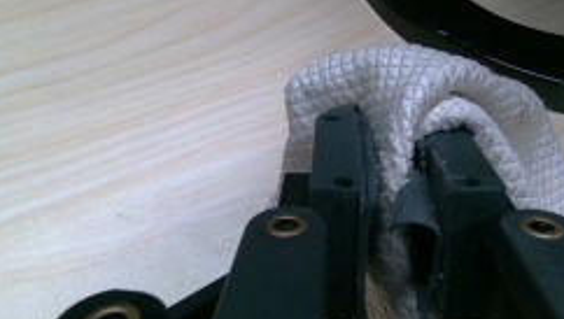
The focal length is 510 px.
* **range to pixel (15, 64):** 25.0 centimeters
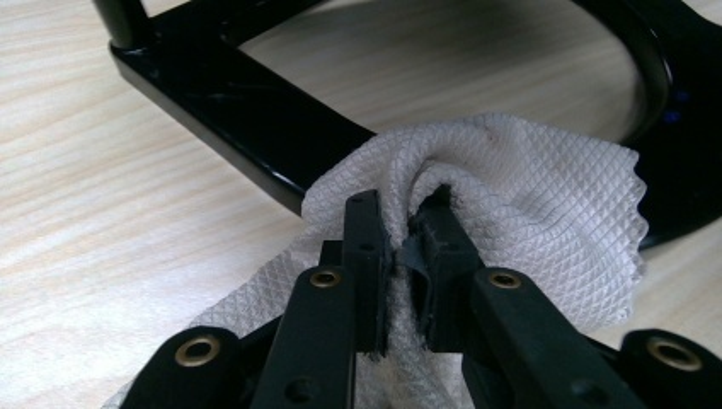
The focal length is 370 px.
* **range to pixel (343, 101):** 15.6 centimeters
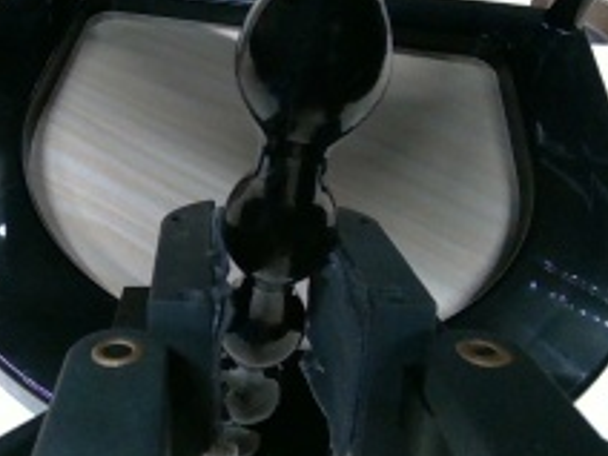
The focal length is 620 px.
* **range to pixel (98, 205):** 21.8 centimeters
